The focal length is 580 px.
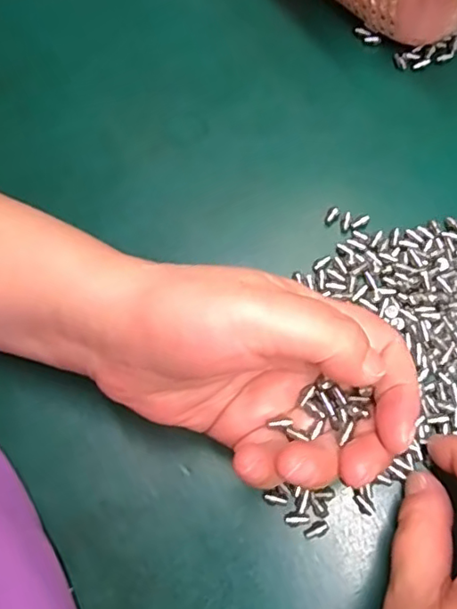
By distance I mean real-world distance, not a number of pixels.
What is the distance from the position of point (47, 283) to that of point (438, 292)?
171 mm

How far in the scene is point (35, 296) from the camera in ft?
0.70

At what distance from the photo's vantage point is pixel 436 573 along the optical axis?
0.21 metres

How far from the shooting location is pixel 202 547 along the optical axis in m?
0.25

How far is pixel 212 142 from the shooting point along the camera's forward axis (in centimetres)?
31.3

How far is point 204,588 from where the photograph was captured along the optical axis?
24.5 centimetres

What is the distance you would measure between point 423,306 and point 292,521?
112 mm

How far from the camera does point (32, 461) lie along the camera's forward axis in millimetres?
266

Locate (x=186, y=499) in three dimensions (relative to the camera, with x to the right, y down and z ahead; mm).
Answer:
(-17, 83, 257)

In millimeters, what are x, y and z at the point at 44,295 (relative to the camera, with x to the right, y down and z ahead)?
(-64, -4, 214)

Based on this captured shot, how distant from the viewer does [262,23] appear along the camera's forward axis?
1.122ft

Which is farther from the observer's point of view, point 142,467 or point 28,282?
point 142,467

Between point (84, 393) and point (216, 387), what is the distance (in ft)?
0.25

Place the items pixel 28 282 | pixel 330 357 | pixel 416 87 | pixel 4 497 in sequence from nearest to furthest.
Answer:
1. pixel 330 357
2. pixel 28 282
3. pixel 4 497
4. pixel 416 87

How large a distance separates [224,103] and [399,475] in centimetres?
21.3

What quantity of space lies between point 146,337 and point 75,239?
0.177 ft

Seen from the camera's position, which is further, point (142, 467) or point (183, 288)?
point (142, 467)

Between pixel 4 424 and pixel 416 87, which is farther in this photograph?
pixel 416 87

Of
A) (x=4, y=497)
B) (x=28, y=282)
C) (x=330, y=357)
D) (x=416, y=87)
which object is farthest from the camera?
(x=416, y=87)

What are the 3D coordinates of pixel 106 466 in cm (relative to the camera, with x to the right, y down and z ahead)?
(-5.1, 6.9, 26.2)

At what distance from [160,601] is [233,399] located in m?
0.09

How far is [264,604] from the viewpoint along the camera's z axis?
242 millimetres

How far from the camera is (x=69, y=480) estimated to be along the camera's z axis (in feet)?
0.86
